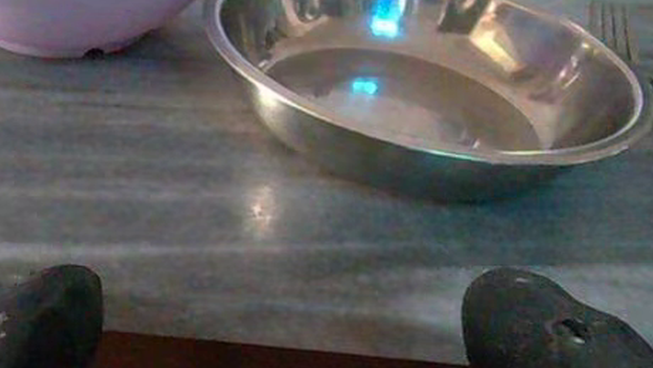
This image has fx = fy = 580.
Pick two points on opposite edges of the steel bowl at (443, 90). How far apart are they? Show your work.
Actual size ~ 12.4 cm
Edge pixels: (215, 48), (648, 128)
Size in pixels = sqrt((648 - 215)**2 + (128 - 48)**2) = 440 px
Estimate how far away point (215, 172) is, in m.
0.179
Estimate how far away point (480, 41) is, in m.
0.235
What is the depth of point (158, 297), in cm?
14.1
